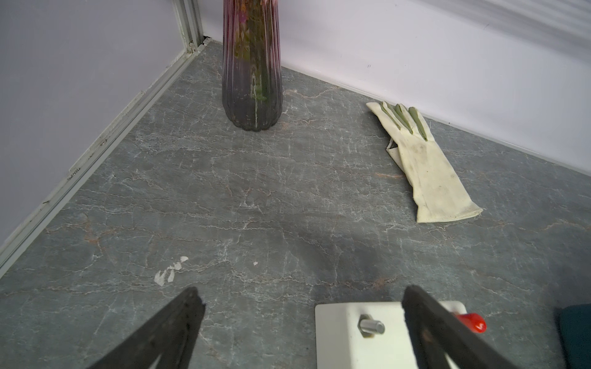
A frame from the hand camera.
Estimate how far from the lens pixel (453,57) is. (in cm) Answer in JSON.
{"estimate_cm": 40.4}

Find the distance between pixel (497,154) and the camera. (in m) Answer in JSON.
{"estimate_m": 0.457}

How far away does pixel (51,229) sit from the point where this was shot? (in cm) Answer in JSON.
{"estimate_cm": 24.5}

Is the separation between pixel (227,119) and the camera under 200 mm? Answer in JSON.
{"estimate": false}

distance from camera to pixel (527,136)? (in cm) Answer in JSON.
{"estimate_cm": 47.6}

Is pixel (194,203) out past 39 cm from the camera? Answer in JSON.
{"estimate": false}

